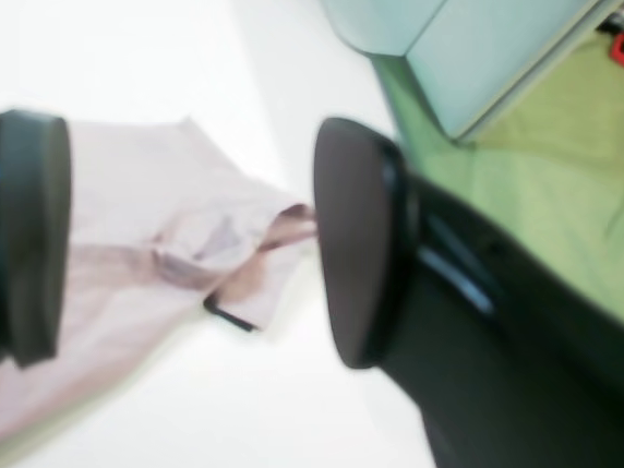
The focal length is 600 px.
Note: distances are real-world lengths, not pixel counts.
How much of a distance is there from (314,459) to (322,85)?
29.1cm

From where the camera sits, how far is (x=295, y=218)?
0.391m

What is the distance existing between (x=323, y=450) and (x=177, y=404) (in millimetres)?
83

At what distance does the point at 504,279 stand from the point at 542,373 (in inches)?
0.48

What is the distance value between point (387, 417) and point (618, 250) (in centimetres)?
26.2

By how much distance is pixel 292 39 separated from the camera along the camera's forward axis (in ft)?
1.663

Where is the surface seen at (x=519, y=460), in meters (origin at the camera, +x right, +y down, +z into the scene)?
(0.022, 0.025, 0.074)

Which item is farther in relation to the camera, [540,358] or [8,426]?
[8,426]

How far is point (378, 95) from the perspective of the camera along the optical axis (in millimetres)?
517

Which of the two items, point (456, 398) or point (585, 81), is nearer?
point (456, 398)

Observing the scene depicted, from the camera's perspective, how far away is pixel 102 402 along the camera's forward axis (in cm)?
28.7

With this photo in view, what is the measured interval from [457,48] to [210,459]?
35.8 centimetres

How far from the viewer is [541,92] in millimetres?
619

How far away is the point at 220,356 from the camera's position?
0.332 meters

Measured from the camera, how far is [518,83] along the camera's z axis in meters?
0.464

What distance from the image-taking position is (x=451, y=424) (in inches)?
3.37

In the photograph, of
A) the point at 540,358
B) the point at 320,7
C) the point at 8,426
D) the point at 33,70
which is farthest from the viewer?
the point at 320,7

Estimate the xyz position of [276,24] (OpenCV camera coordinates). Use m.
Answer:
(-0.031, -0.180, 0.508)

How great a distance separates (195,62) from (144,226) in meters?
0.158

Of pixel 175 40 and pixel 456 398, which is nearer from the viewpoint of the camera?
pixel 456 398

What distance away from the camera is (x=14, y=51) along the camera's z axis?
0.364 metres

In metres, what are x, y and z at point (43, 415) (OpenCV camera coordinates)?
(-0.126, 0.085, 0.266)

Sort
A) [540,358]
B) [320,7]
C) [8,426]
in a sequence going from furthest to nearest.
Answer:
[320,7] → [8,426] → [540,358]
